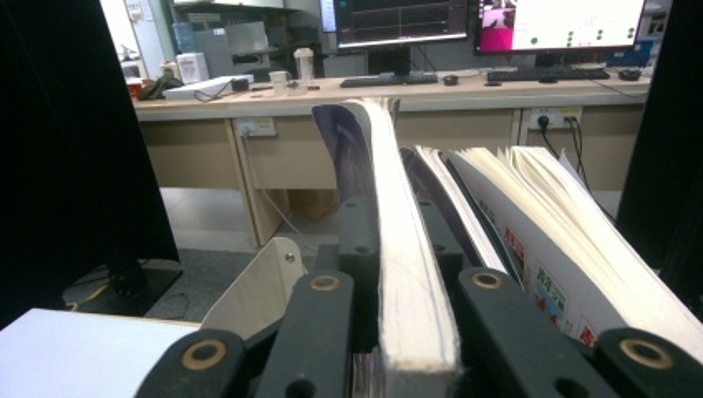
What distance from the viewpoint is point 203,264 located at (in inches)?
67.42

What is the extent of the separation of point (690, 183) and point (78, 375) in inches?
58.32

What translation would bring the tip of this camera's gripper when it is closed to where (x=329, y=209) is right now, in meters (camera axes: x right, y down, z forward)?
(-0.137, 0.050, 1.978)

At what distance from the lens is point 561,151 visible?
1.37 m

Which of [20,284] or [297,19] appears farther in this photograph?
[297,19]

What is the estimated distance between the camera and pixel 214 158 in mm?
1651

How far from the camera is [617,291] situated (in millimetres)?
109

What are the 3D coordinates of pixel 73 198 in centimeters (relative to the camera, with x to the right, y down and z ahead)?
(-103.5, -0.7, 133.4)

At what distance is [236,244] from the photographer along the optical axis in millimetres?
1853

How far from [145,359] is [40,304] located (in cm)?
132.0

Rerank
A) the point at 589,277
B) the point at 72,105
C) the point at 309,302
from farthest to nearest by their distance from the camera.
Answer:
1. the point at 72,105
2. the point at 589,277
3. the point at 309,302

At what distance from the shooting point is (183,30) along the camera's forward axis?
410.5 cm

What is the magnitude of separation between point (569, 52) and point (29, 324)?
189.7 centimetres

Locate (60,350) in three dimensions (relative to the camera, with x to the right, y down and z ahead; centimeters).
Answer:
(-37.1, 19.2, 45.6)

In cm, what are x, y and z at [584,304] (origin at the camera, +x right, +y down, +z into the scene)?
(7.8, 3.5, 11.9)

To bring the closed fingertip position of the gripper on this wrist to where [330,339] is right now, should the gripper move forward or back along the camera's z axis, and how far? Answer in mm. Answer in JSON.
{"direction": "back", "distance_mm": 57}

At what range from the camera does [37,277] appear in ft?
4.34

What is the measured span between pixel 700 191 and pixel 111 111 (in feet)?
6.00

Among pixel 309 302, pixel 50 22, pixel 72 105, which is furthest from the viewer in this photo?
pixel 72 105

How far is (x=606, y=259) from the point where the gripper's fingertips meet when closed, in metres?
0.08

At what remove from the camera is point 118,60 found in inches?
44.66

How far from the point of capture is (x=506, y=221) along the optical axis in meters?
0.18

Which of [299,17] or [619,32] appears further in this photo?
[299,17]

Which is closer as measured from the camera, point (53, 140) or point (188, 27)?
point (53, 140)

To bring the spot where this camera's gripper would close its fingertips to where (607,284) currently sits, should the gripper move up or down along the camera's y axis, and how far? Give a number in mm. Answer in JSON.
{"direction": "down", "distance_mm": 20}

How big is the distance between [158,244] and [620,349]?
1621 millimetres

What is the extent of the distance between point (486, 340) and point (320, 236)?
1865 mm
